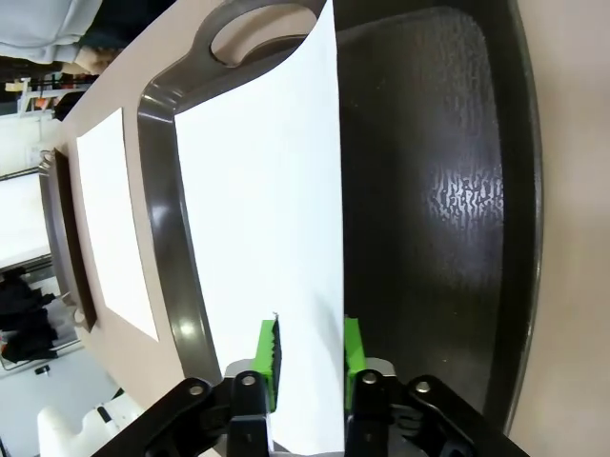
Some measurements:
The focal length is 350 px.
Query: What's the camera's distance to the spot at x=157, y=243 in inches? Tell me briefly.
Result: Close to 11.3 in.
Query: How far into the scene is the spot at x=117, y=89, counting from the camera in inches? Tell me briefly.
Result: Roughly 13.7 in from the viewpoint.
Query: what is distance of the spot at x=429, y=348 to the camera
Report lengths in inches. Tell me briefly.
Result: Roughly 6.6 in.
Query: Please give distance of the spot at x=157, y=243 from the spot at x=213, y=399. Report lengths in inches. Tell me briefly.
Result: It comes to 8.8 in.
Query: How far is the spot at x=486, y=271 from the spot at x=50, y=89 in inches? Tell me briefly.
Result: About 126.9 in, straight-line.
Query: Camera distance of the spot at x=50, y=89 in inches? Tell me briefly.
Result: It's about 82.9 in away.
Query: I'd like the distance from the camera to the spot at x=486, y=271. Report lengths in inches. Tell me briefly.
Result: Roughly 5.6 in.
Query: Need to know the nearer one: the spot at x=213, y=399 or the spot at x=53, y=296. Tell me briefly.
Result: Looks like the spot at x=213, y=399.
